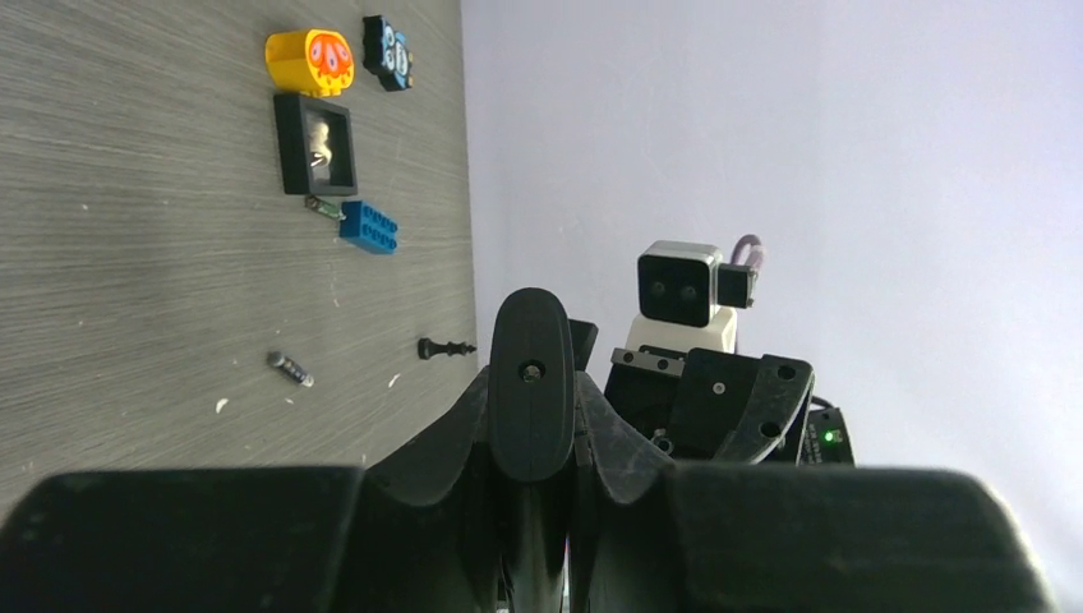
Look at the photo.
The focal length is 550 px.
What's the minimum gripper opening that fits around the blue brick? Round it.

Approximately 0.04 m.

